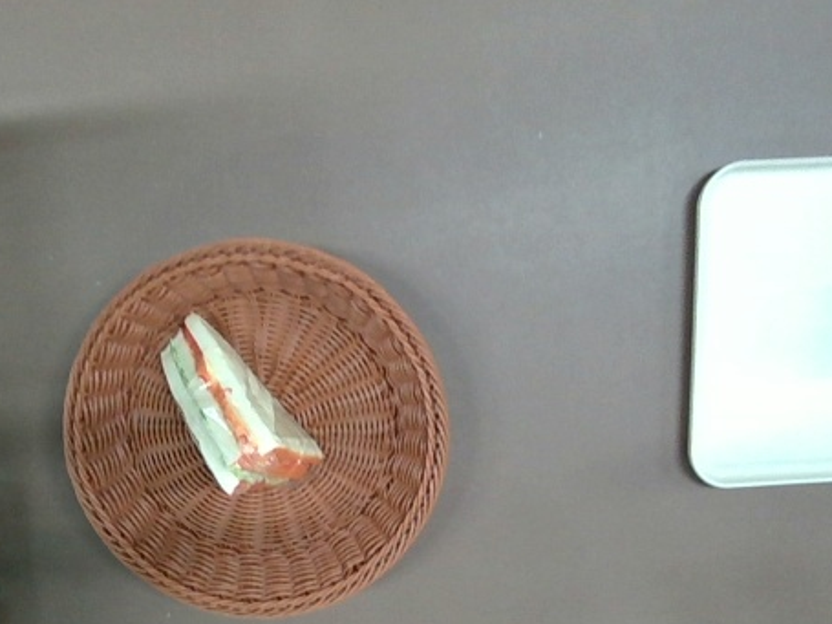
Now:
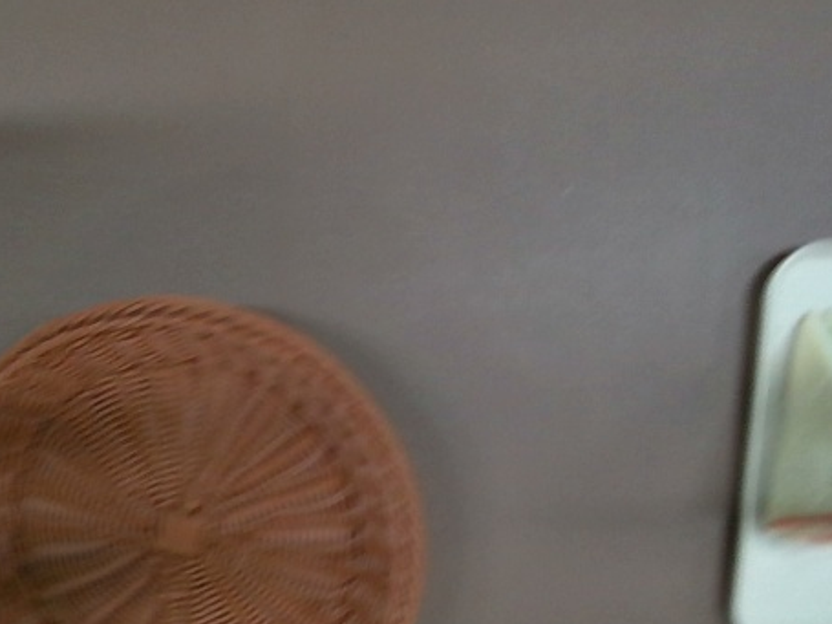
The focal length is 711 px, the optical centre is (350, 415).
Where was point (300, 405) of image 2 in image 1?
[346, 318]
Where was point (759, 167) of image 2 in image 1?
[689, 105]
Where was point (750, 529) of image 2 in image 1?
[699, 392]
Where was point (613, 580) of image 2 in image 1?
[595, 441]
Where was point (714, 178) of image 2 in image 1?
[654, 117]
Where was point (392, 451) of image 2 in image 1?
[420, 344]
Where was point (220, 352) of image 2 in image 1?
[281, 281]
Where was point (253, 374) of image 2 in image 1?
[307, 296]
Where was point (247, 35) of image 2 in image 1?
[282, 30]
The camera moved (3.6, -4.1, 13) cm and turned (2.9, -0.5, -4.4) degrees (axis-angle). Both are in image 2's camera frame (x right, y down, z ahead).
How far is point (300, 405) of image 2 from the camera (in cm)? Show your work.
Match in image 1: (346, 318)
Lens distortion: small
Without the rotation = (346, 318) rotated by (-2.9, 0.5, 4.4) degrees = (358, 355)
Shift in x = 358 − 300 = 58 px
Pixels from centre = 358 − 350 = 8 px
Depth = (focal length × move right − pixels from centre × move ahead) / shift = (711 × 3.6 − 8 × 13) / 58 = (2559.6 − 104) / 58 = 2455.6 / 58 = 42.3 cm
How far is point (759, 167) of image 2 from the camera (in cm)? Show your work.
Match in image 1: (689, 105)
Lens distortion: small
Without the rotation = (689, 105) rotated by (-2.9, 0.5, 4.4) degrees = (711, 172)
Shift in x = 711 − 759 = -48 px
Pixels from centre = 711 − 350 = 361 px
Depth = (focal length × move right − pixels from centre × move ahead) / shift = (711 × 3.6 − 361 × 13) / (-48) = (2559.6 − 4693) / (-48) = -2133.4 / (-48) = 44.4 cm
